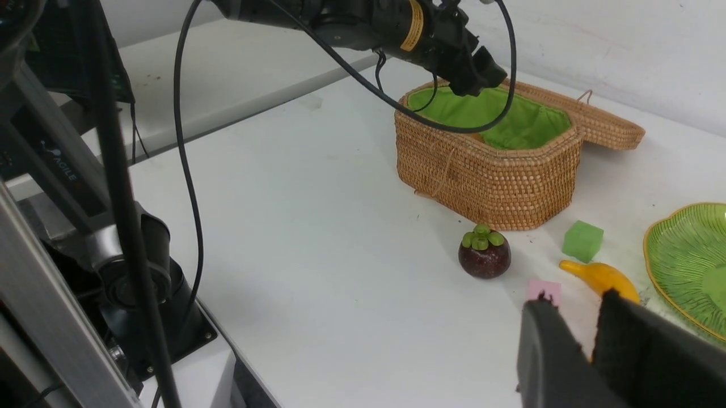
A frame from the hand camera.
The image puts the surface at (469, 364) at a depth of 55.9 centimeters.
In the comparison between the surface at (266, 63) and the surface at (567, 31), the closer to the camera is the surface at (567, 31).
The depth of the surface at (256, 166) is 93.1 centimeters.
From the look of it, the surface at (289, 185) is 87.2 centimeters from the camera.
